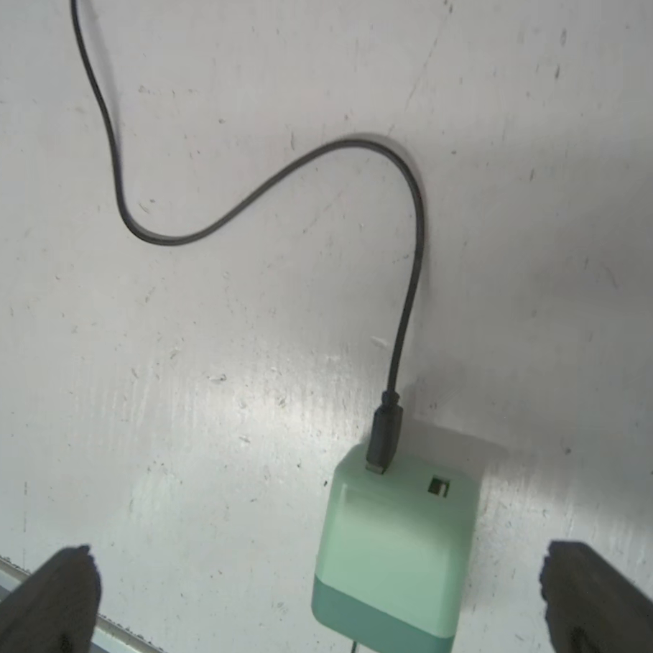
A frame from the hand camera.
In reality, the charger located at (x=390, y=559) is 0.038 metres wide.
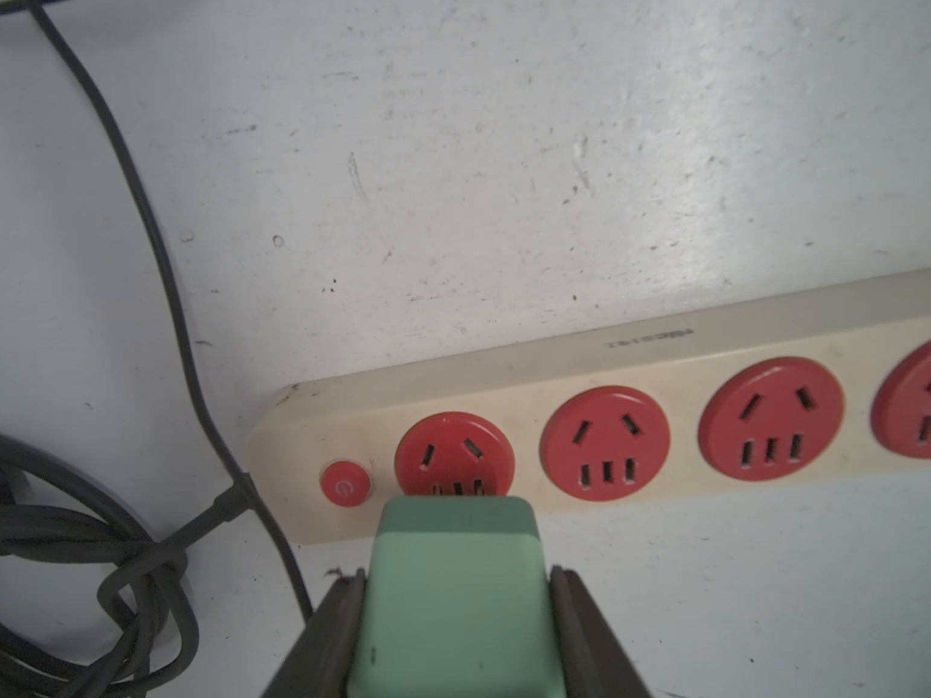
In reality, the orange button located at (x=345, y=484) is 0.016 metres wide.
